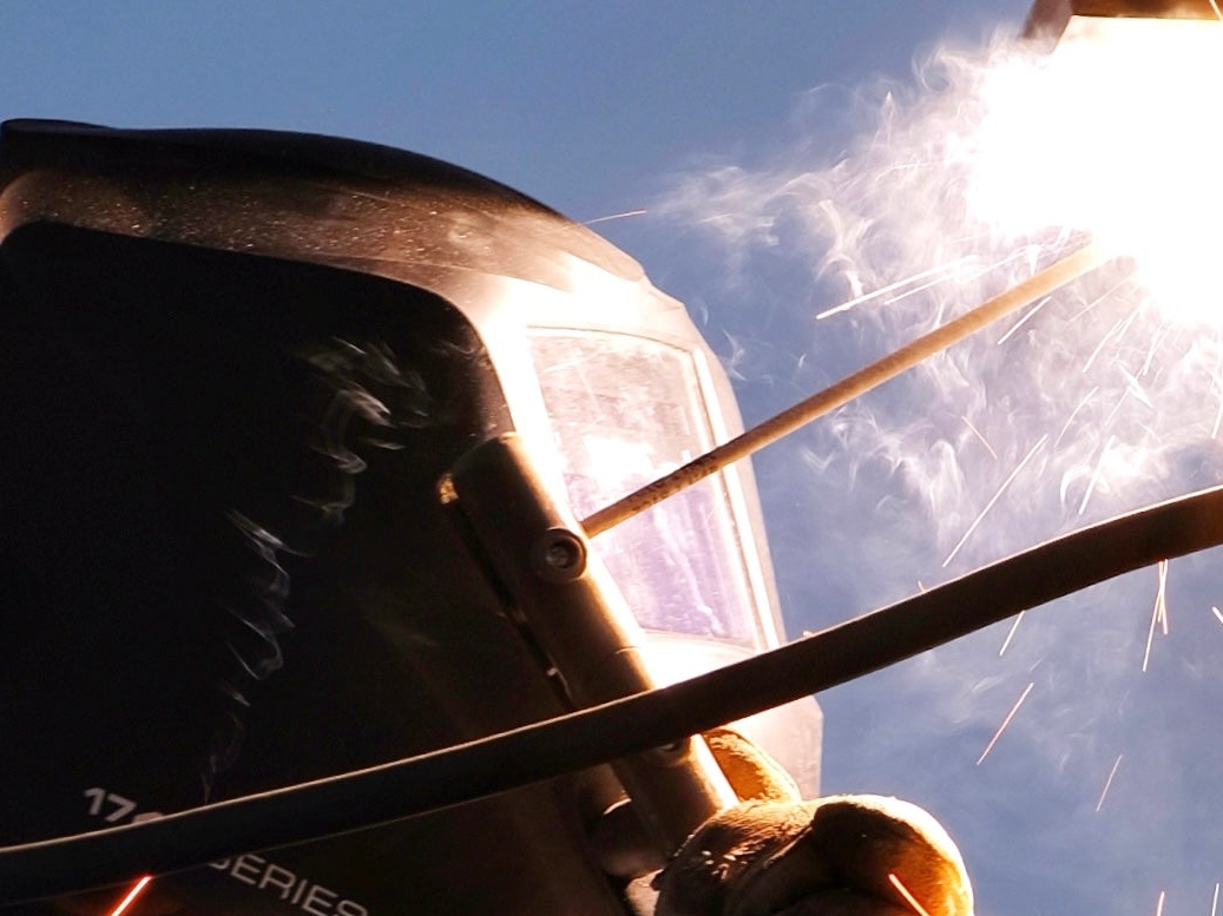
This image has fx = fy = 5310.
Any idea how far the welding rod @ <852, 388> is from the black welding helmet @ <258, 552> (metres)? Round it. It comes to 0.19 metres.
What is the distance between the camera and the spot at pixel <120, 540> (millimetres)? Roughly 1483 millimetres.
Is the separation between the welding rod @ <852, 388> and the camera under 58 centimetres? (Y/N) N.
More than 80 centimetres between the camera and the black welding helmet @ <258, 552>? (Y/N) Y.
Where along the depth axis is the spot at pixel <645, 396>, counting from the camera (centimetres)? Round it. 156 centimetres, roughly.
